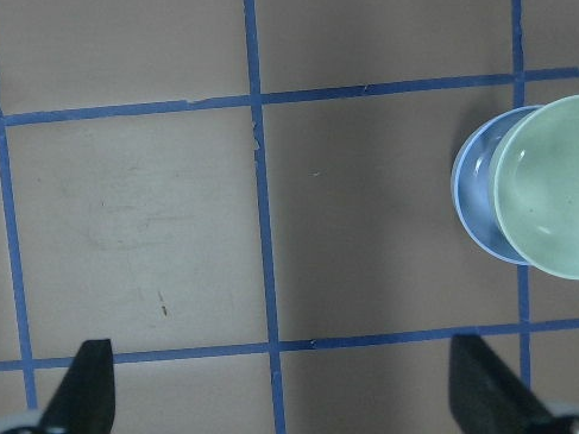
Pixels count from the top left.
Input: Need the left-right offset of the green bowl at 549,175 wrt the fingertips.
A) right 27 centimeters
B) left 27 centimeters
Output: A
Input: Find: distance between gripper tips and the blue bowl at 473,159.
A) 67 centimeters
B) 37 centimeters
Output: B
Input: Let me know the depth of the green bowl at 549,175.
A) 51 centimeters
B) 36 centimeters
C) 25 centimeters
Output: A
